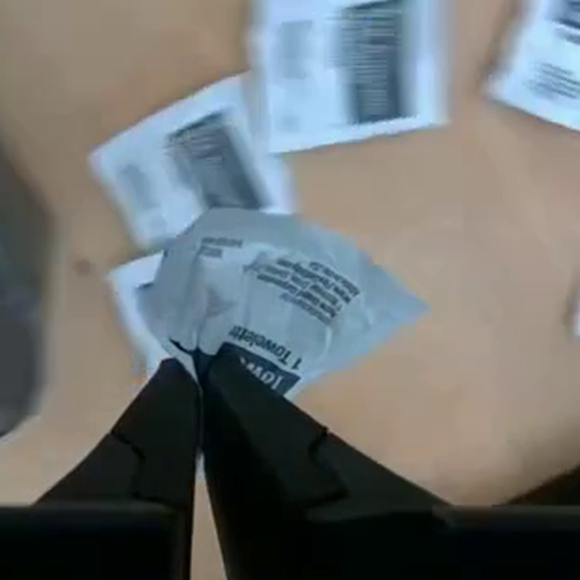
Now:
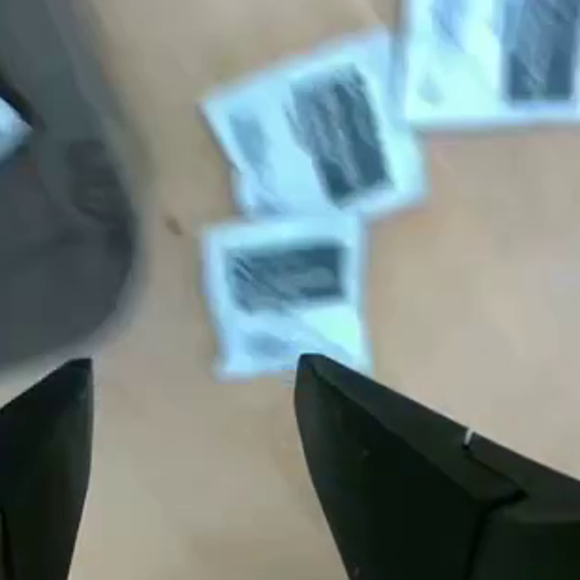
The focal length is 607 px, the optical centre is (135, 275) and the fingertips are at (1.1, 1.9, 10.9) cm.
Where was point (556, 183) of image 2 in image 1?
[407, 183]
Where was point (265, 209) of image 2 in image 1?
[161, 242]
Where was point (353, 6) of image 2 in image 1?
[213, 58]
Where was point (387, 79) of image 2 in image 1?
[248, 119]
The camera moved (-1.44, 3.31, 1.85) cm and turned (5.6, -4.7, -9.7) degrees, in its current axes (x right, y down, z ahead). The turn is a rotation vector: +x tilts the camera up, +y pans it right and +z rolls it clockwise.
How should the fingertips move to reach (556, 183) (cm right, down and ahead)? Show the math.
Match in image 1: (407, 183)
Lens distortion: small
Corrected for the turn = (407, 183) rotated by (-5.6, 4.7, 9.7) degrees = (474, 293)
Disparity in y = 293 - 183 = 110 px
Pixels from centre = 293 - 275 = 18 px
Depth = (focal length * move down - pixels from centre * move ahead) / disparity = (607 * 3.31 - 18 * 1.85) / 110 = (2009.17 - 33.3) / 110 = 1975.87 / 110 = 18.0 cm
Right of the camera = (x - centre x) * depth / focal length = (556 - 135) * 18.0 / 607 = 12.5 cm
Down from the camera = (y - centre y) * depth / focal length = (183 - 275) * 18.0 / 607 = -2.7 cm
Offset = (right, down, depth) - fingertips = (12.5, -2.7, 18.0) - (1.1, 1.9, 10.9) = (11.4, -4.6, 7.1) cm
Between the fingers? no
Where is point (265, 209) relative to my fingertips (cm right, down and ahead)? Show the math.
Match in image 1: (161, 242)
Lens distortion: small
Corrected for the turn = (161, 242) rotated by (-5.6, 4.7, 9.7) degrees = (211, 310)
Disparity in y = 310 - 209 = 101 px
Pixels from centre = 310 - 275 = 35 px
Depth = (focal length * move down - pixels from centre * move ahead) / disparity = (607 * 3.31 - 35 * 1.85) / 101 = (2009.17 - 64.75) / 101 = 1944.42 / 101 = 19.3 cm
Right of the camera = (x - centre x) * depth / focal length = (265 - 135) * 19.3 / 607 = 4.1 cm
Down from the camera = (y - centre y) * depth / focal length = (209 - 275) * 19.3 / 607 = -2.1 cm
Offset = (right, down, depth) - fingertips = (4.1, -2.1, 19.3) - (1.1, 1.9, 10.9) = (3.0, -4.0, 8.4) cm
Between the fingers? no
